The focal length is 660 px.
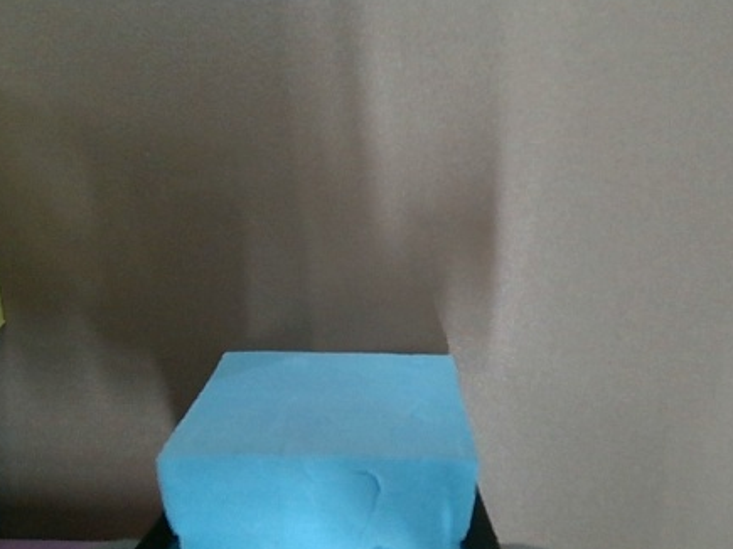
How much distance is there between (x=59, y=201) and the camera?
6.24 inches

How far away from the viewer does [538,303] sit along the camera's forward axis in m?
0.174

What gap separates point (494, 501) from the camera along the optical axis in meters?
0.192

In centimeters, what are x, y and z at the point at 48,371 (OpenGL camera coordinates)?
(-8.4, -2.6, -17.2)

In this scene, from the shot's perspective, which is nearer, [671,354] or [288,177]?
[288,177]

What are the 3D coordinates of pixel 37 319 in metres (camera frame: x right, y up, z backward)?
(-0.084, -0.011, -0.167)

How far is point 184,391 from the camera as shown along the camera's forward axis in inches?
6.91

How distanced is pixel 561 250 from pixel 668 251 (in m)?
0.029

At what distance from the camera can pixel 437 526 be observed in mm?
121

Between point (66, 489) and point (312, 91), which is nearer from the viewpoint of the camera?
point (312, 91)

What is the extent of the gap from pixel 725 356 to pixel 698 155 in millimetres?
59

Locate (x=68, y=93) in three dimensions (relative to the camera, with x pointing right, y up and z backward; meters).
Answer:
(-0.069, 0.042, -0.151)

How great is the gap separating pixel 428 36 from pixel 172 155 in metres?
0.067

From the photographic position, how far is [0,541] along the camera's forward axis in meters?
0.185

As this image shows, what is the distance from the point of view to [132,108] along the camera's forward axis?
6.02 inches

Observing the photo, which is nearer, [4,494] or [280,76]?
[280,76]

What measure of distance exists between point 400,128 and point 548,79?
0.123 feet

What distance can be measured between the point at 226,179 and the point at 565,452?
0.122 meters

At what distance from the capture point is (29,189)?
0.515 feet

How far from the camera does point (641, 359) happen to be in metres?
0.181

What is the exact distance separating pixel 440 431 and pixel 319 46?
91 mm
